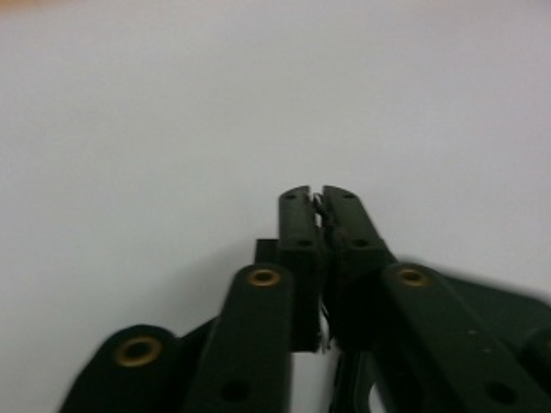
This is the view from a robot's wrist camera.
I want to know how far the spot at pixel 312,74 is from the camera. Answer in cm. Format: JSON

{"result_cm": 21.6}

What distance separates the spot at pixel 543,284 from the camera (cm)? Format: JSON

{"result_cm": 14.7}

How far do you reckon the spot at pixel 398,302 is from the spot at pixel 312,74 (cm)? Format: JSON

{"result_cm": 17.7}

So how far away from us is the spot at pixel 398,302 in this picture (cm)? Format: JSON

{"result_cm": 6.6}

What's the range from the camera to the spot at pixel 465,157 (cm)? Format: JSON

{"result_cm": 18.4}

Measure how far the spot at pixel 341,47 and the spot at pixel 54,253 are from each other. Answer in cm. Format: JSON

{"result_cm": 19.3}

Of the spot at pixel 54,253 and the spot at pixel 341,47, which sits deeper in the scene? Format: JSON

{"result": "spot at pixel 341,47"}

